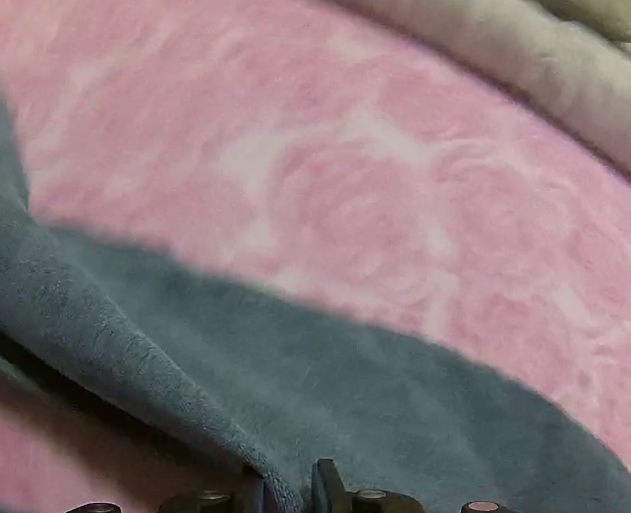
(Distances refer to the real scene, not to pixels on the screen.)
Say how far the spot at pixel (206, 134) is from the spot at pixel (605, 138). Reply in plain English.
A string stretched from the spot at pixel (206, 134) to the spot at pixel (605, 138) would measure 44.4 centimetres.
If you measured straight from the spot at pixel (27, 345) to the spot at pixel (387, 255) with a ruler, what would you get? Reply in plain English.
Going straight from the spot at pixel (27, 345) to the spot at pixel (387, 255) covers 19.8 centimetres.
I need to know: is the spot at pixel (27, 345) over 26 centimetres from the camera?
no
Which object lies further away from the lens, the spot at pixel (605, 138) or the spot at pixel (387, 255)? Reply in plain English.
As for the spot at pixel (605, 138) and the spot at pixel (387, 255), the farther away is the spot at pixel (605, 138).
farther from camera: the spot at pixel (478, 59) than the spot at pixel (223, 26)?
yes
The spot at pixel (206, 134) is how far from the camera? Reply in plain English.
The depth of the spot at pixel (206, 134) is 30.3 centimetres.
